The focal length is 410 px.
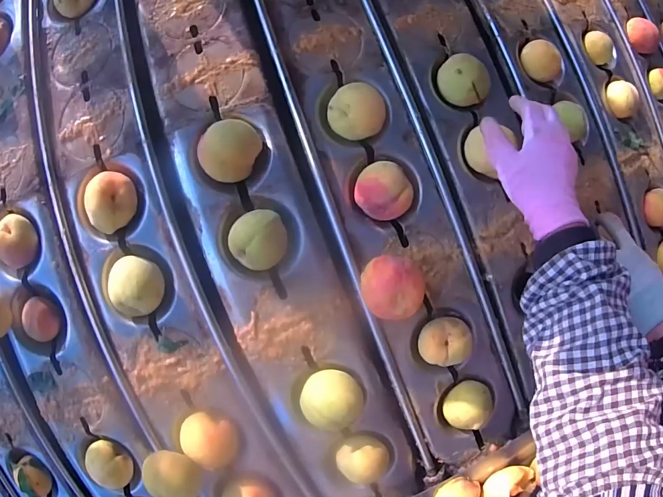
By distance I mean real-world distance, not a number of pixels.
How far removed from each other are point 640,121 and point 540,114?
301 mm

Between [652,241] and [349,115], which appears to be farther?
[652,241]

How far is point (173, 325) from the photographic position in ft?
1.321

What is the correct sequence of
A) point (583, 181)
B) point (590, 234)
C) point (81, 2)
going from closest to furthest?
point (590, 234), point (81, 2), point (583, 181)

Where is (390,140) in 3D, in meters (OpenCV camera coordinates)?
(0.064, -0.119, 0.442)

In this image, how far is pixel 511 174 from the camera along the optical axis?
0.365m

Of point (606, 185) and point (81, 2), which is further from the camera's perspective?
point (606, 185)

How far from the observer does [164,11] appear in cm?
38.4

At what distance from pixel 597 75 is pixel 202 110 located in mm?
551

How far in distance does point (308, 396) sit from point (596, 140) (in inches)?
19.60

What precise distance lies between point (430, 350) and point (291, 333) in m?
0.148

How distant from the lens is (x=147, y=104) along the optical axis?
390 mm

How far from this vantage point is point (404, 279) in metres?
0.380

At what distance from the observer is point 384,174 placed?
0.408 meters

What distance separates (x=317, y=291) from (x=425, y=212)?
14.5 cm

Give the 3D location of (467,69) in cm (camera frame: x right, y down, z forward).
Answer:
(15.2, -19.9, 41.4)

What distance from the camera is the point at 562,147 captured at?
35.7 cm

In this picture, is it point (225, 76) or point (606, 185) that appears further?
point (606, 185)

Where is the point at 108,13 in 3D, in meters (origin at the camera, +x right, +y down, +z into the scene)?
(-0.271, -0.260, 0.372)

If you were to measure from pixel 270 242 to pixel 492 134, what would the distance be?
0.808 feet

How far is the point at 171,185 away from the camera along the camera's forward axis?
401 mm

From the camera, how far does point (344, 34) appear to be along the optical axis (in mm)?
423

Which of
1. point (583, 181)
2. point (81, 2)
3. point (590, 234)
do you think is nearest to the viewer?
point (590, 234)
